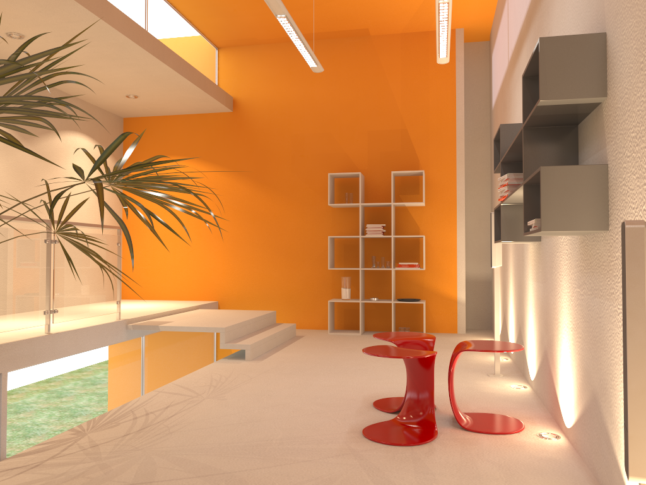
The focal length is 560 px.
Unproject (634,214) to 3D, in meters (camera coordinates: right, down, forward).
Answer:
(1.06, -0.10, 1.91)

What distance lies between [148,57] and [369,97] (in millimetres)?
2913

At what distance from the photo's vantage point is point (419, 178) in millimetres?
7150

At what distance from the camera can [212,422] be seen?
3221 millimetres

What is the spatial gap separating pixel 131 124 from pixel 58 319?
13.9 feet

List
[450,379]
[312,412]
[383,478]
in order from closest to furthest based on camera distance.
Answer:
[383,478] < [450,379] < [312,412]

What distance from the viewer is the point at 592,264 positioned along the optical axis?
2.45m

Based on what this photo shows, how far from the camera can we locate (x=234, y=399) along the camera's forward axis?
148 inches

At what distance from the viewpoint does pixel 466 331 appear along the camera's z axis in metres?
7.22

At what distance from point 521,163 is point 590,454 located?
1912mm

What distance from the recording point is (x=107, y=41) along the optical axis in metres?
5.18

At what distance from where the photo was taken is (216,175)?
304 inches

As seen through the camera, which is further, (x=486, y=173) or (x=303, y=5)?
(x=486, y=173)

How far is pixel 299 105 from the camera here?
24.6 ft

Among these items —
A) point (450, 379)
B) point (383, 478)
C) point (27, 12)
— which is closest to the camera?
point (383, 478)

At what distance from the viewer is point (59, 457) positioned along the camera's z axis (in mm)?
2662

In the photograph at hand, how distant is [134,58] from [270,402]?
12.6 feet

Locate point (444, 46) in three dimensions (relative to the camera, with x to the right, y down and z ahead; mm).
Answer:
(1069, -1725, 4926)

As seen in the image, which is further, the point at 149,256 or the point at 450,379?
the point at 149,256

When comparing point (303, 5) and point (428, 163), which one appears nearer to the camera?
point (303, 5)

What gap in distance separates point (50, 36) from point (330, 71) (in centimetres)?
351

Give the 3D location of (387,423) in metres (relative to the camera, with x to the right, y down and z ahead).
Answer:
(0.37, 1.02, 3.17)

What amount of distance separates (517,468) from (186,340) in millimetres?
4972
